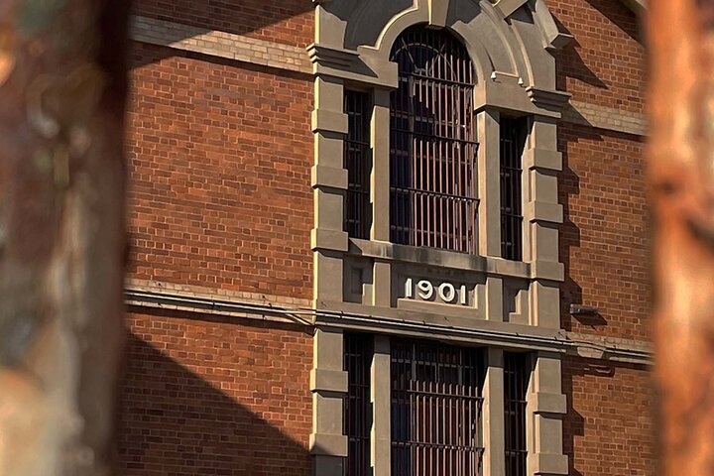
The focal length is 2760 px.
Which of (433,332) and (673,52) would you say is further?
(433,332)

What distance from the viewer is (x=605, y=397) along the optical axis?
33.6 meters

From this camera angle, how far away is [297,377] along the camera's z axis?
3008cm

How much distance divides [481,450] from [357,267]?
269 centimetres

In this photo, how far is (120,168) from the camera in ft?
24.3

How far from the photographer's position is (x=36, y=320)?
7124mm

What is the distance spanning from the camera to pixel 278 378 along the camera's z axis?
29.9m

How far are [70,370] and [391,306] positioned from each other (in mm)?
24248

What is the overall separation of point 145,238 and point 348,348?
3.12 meters

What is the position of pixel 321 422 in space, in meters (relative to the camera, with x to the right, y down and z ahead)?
(-0.38, 2.00, 29.92)

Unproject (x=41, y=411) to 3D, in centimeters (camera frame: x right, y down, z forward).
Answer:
(-81, 44, 706)

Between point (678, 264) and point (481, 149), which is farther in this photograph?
point (481, 149)

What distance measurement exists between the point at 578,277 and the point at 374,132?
3.67 meters

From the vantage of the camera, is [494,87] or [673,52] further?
[494,87]

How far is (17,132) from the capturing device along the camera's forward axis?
7.17 meters

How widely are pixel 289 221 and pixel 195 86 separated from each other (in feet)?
5.96

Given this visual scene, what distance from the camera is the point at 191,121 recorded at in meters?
30.2

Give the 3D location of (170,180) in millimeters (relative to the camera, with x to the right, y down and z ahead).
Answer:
(-2014, -614, 29757)

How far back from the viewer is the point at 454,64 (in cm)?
3333

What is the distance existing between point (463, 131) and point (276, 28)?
3.04m

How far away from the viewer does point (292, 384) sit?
29972 mm
